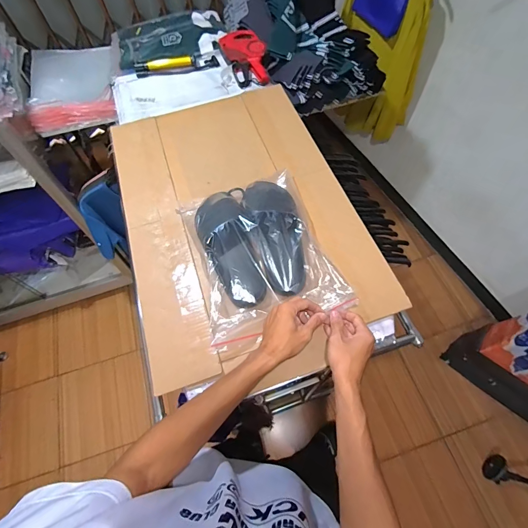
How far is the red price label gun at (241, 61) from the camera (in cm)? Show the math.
Endpoints: (236, 30), (264, 86)
Real span ≈ 19.1 cm
Apparent span = √((264 − 236)² + (86 − 30)²) = 63 px
Focal length ≈ 320 px
Distance from the camera = focal length × real span ÷ apparent span = 320 × 19.1 ÷ 63 = 97.0 cm
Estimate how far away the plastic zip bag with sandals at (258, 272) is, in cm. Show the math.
Endpoints: (211, 344), (355, 294)
Real span ≈ 31.4 cm
Apparent span = √((355 − 211)² + (344 − 294)²) = 152 px
Distance from the camera = focal length × real span ÷ apparent span = 320 × 31.4 ÷ 152 = 66.1 cm
